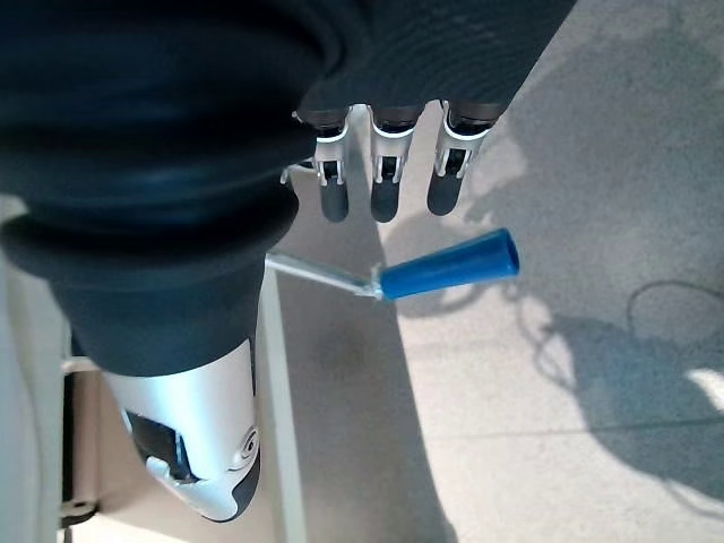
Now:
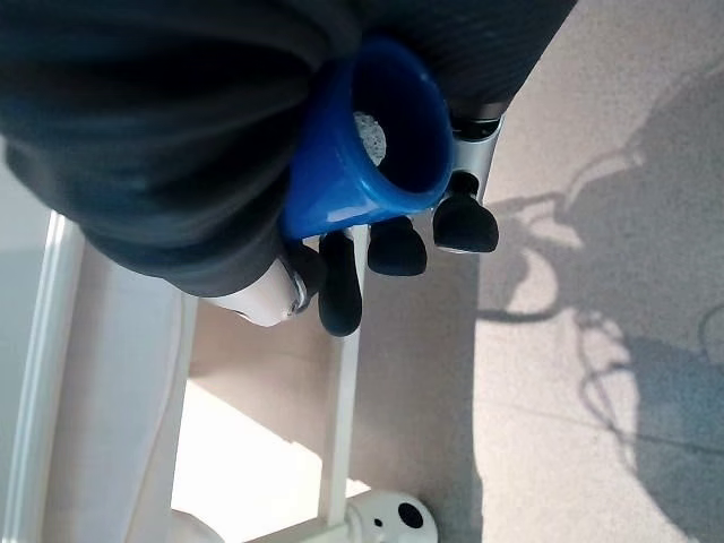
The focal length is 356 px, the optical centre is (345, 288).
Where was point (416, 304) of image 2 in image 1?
[345, 358]
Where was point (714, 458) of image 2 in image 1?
[645, 433]
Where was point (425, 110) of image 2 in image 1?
moved
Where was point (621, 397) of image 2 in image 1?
[550, 398]
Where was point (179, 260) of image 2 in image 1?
on the gripper
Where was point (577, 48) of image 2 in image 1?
hidden
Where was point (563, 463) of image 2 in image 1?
[522, 480]
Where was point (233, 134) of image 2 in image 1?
on the gripper
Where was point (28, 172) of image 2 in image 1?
on the gripper
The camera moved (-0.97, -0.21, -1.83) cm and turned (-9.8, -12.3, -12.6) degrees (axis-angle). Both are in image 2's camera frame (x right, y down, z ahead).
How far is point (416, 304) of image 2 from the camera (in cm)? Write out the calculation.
Match in image 1: (345, 358)
Lens distortion: small
Corrected for the turn = (345, 358) rotated by (9.8, 12.3, 12.6) degrees = (413, 304)
Parallax in x = 413 - 416 = -3 px, too small to triangulate
Estimated depth ≈ 72.7 cm
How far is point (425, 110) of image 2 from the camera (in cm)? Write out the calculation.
Match in image 1: it moved, so can't triangulate
Estimated depth ≈ 9.0 cm
